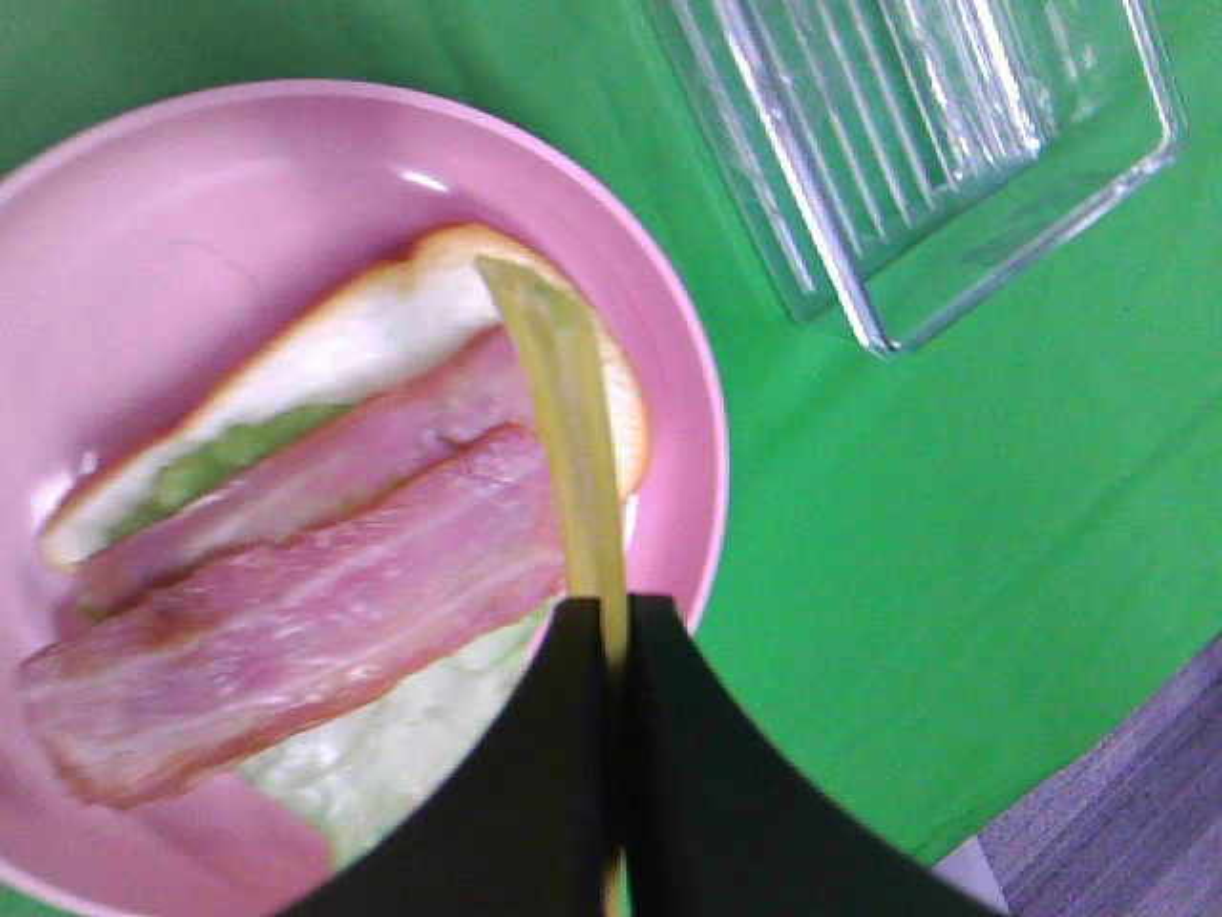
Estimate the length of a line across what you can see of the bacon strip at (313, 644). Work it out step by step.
Physical span ≈ 4.3 cm
Endpoints: (266, 545), (345, 711)
Span in the image = sqrt((345 - 266)^2 + (711 - 545)^2) = 184 px
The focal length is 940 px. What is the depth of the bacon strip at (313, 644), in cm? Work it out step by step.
Distance from the camera = focal length * physical span / span in the image = 940 * 4.3 / 184 = 22.0 cm
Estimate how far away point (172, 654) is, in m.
0.207
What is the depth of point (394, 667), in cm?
22.5
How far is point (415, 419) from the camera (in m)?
0.229
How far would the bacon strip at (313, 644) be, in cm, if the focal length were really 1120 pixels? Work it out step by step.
Distance from the camera = focal length * physical span / span in the image = 1120 * 4.3 / 184 = 26.2 cm
